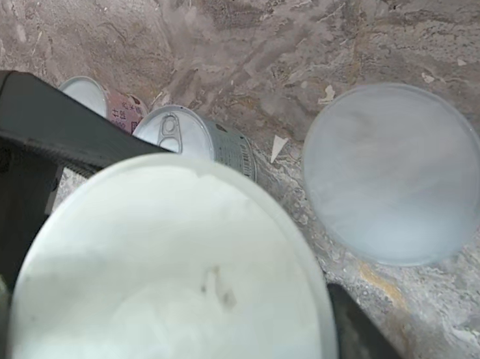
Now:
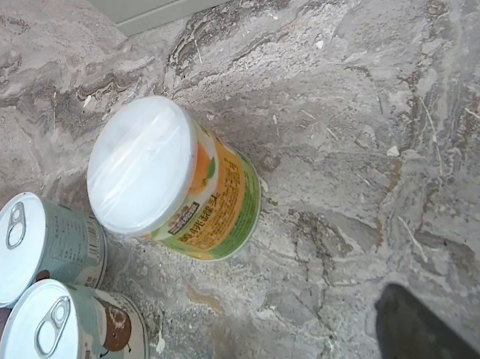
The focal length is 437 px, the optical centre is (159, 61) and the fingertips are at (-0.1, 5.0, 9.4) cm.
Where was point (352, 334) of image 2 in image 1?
out of view
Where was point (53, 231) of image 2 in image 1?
[217, 158]
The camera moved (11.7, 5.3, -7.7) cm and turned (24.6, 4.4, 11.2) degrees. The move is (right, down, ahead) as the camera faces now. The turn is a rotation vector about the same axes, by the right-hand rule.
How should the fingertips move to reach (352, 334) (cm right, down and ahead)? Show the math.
Match in image 1: out of view, so can't triangulate
Depth ≈ 21.9 cm
Right of the camera ≈ 9.7 cm
Down from the camera ≈ 12.9 cm
Offset = (right, down, depth) - fingertips = (9.7, 12.9, 21.9) - (-0.1, 5.0, 9.4) = (9.8, 7.9, 12.5) cm
Between the fingers? no
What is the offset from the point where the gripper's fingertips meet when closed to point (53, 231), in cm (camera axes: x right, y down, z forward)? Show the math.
Match in image 1: (217, 158)
Lens distortion: small
Corrected for the turn = (217, 158) rotated by (-24.6, -4.4, -11.2) degrees = (234, 374)
Disparity in x = 234 - 53 = 181 px
Pixels from centre = 234 - 159 = 75 px
Depth = (focal length × move right - pixels from centre × move ahead) / disparity = (437 × 11.7 - 75 × (-7.7)) / 181 = (5112.9 - (-577.5)) / 181 = 5690.4 / 181 = 31.4 cm
Right of the camera ≈ -7.6 cm
Down from the camera ≈ 11.5 cm
Offset = (right, down, depth) - fingertips = (-7.6, 11.5, 31.4) - (-0.1, 5.0, 9.4) = (-7.5, 6.5, 22.0) cm
Between the fingers? no
